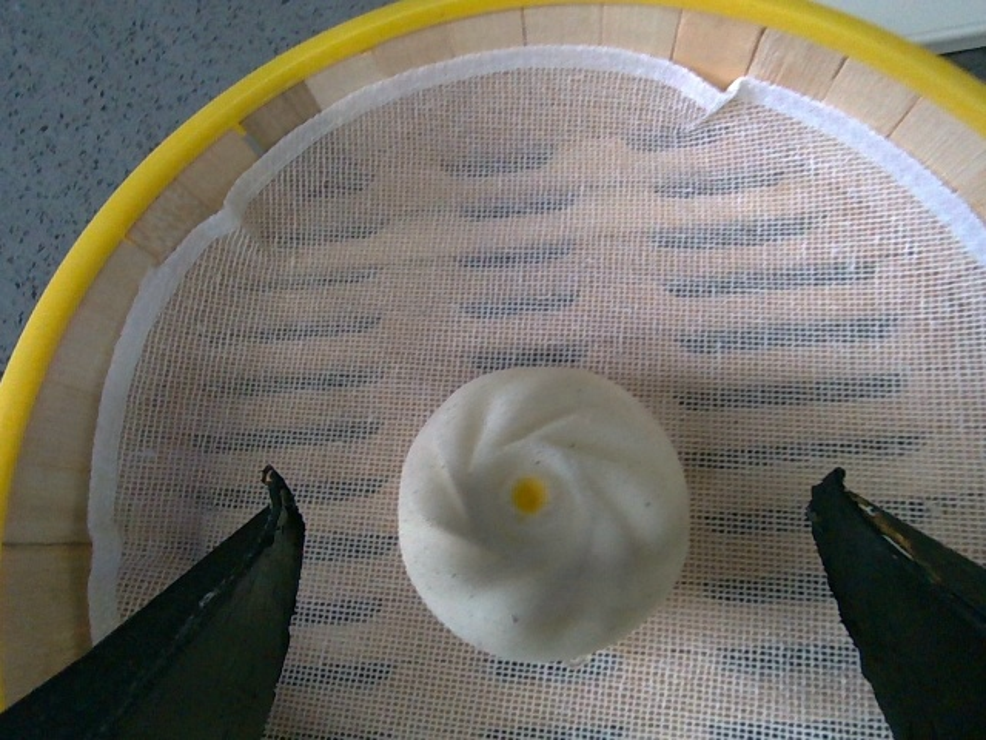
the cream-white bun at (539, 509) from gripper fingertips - 0.1 centimetres
